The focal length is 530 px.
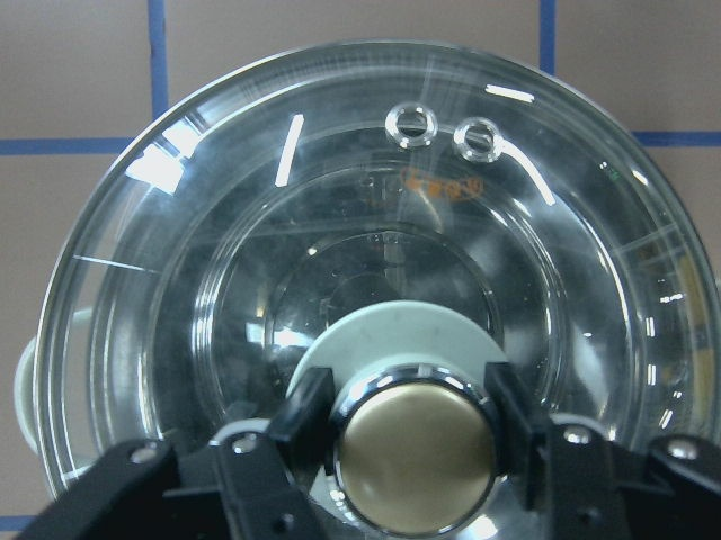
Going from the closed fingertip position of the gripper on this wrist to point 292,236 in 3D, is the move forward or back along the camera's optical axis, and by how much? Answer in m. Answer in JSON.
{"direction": "forward", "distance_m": 0.050}

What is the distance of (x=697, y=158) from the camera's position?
0.345m

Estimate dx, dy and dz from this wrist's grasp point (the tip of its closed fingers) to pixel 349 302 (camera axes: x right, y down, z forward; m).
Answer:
(-0.020, -0.024, 0.064)

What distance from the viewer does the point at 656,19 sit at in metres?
0.340

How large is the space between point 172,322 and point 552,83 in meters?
0.170

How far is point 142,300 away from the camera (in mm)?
201

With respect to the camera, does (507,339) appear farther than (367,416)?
Yes

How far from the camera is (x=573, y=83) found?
0.340 metres

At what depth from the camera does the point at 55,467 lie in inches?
7.42

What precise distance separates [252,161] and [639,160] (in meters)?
0.143

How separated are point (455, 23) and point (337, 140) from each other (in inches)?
7.38

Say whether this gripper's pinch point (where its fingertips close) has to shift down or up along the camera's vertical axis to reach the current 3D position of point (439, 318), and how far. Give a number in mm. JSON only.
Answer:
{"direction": "up", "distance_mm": 23}

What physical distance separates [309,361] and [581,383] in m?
0.121

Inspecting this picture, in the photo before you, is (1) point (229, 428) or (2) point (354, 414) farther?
(2) point (354, 414)

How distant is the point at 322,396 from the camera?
13.7cm

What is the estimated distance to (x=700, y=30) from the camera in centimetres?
34.2

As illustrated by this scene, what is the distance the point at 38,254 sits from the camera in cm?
33.4

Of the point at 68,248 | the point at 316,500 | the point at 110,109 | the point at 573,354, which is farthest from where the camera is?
the point at 110,109

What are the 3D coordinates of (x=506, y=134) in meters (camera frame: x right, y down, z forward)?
(0.051, -0.050, 0.197)

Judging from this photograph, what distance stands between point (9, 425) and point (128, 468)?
1.012 feet

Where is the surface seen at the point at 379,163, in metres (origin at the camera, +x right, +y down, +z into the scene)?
(0.004, -0.040, 0.202)

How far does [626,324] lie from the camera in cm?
20.8

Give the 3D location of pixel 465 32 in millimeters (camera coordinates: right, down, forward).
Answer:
(61, -151, 336)

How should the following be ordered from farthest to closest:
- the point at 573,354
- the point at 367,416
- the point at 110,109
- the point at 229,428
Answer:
1. the point at 110,109
2. the point at 573,354
3. the point at 367,416
4. the point at 229,428

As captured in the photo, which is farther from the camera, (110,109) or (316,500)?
(110,109)

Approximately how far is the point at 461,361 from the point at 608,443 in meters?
0.059

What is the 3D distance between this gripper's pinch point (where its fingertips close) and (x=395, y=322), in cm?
2.3
